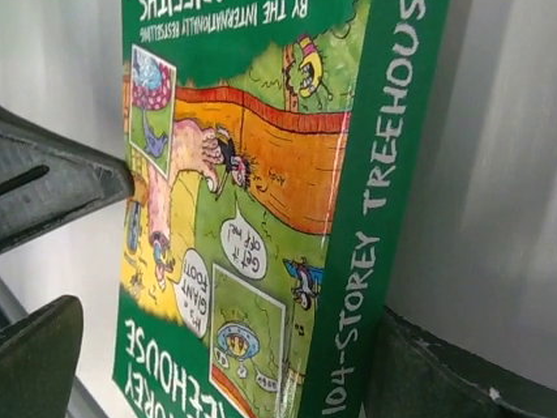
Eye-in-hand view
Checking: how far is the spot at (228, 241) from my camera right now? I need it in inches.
5.6in
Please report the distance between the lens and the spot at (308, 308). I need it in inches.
4.6in
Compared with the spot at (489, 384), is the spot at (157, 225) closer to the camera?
no
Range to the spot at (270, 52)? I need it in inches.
4.8in
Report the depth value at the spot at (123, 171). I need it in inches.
8.1in
